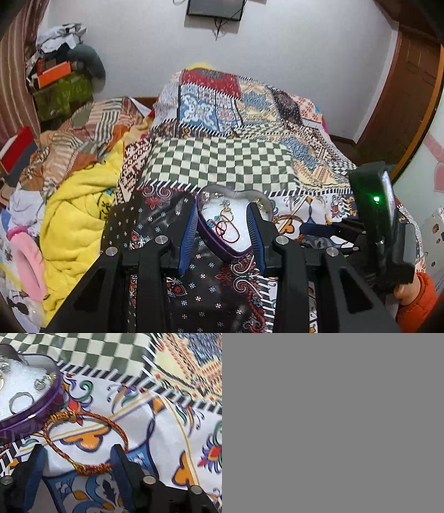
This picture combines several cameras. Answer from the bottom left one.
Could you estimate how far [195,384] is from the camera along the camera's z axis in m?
0.138

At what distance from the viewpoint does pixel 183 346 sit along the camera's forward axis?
0.148m

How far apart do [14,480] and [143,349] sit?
0.451ft

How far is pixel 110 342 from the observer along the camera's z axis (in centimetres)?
14.3

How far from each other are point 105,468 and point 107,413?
0.045 metres

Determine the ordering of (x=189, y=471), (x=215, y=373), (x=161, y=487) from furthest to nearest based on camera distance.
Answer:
1. (x=215, y=373)
2. (x=189, y=471)
3. (x=161, y=487)

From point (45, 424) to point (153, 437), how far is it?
8.9 centimetres

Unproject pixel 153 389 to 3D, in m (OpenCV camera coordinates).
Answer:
(0.034, -0.026, 0.128)

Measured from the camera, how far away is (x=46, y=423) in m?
0.132

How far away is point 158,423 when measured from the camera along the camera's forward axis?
0.403 feet

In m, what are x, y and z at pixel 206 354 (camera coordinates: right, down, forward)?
(0.115, -0.074, 0.156)

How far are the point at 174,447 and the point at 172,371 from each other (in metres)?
0.064

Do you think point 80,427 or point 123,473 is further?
point 80,427

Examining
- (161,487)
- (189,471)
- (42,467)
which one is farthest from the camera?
(189,471)

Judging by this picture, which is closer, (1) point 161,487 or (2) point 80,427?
(1) point 161,487

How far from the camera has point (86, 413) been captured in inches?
5.62

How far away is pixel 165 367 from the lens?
134 millimetres

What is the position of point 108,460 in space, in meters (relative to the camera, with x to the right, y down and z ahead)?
(-0.001, 0.029, 0.126)

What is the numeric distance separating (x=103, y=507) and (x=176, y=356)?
144mm

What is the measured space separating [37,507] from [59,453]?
46 millimetres

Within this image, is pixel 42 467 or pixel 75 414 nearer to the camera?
pixel 42 467

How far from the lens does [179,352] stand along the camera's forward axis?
143 millimetres

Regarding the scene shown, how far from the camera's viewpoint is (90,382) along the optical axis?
145mm
